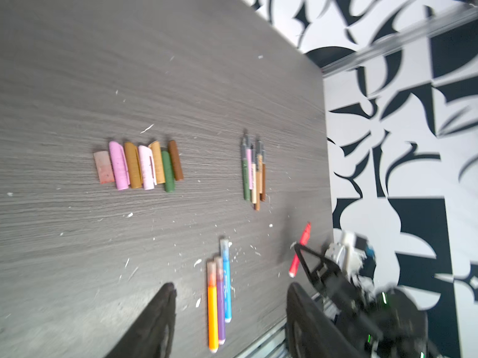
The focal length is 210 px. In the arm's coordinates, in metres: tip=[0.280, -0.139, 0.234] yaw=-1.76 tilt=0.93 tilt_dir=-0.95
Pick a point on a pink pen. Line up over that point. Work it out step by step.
Pink pen: at (117, 155)
Spot straight below the gripper: (102, 245)
Error right in the picture: about 0.006 m
Error up in the picture: about 0.104 m
Picture right, in the arm's axes = (cos(yaw), sin(yaw)) = (cos(-1.76), sin(-1.76)) = (-0.188, -0.982)
Picture up, in the arm's axes = (-sin(yaw), cos(yaw)) = (0.982, -0.188)
Move = error right * picture right + error up * picture up = 0.006 * (-0.188, -0.982) + 0.104 * (0.982, -0.188) = (0.101, -0.025) m
Target = tip + move = (0.280, -0.139) + (0.101, -0.025) = (0.381, -0.164) m
Distance to move = sqrt(0.101^2 + (-0.025)^2) = 0.104 m
Lined up before moving (within 0.02 m)? 0.104 >= 0.02, so no
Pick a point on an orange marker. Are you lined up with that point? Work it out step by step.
Orange marker: at (213, 306)
Spot straight below the gripper: (102, 245)
Error right in the picture: about 0.172 m
Error up in the picture: about -0.111 m
Picture right, in the arm's axes = (cos(yaw), sin(yaw)) = (cos(-1.76), sin(-1.76)) = (-0.188, -0.982)
Picture up, in the arm's axes = (-sin(yaw), cos(yaw)) = (0.982, -0.188)
Move = error right * picture right + error up * picture up = 0.172 * (-0.188, -0.982) + (-0.111) * (0.982, -0.188) = (-0.141, -0.148) m
Target = tip + move = (0.280, -0.139) + (-0.141, -0.148) = (0.139, -0.287) m
Distance to move = sqrt((-0.141)^2 + (-0.148)^2) = 0.204 m
Lined up (within 0.02 m)? 0.204 >= 0.02, so no
